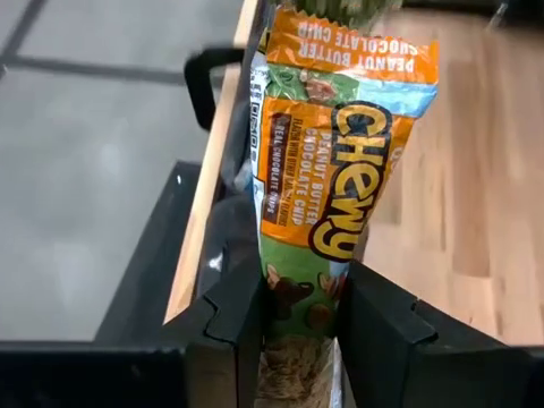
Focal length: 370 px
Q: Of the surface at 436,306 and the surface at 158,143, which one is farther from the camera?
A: The surface at 158,143
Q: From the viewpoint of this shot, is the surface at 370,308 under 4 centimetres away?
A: No
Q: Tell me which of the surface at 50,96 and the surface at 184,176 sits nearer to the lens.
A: The surface at 184,176
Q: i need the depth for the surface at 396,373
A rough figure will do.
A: ~6 centimetres
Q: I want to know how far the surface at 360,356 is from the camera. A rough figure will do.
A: ~8 centimetres
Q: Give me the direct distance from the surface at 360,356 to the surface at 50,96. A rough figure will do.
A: ~198 centimetres
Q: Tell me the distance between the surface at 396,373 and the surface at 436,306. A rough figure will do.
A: ~35 centimetres
